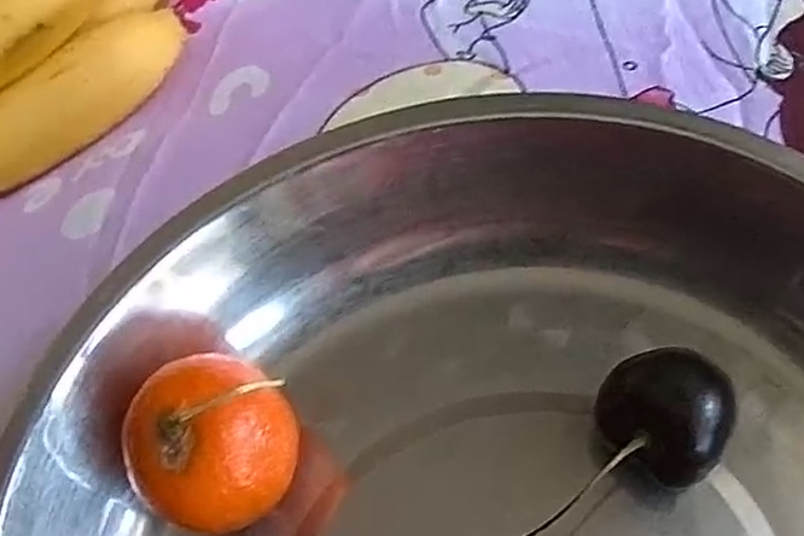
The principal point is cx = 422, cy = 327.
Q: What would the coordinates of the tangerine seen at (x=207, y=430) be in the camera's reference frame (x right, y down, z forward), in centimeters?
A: (-4.4, 1.2, 13.8)
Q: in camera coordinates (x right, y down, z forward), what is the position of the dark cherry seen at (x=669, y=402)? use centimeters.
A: (4.5, 0.7, 13.9)
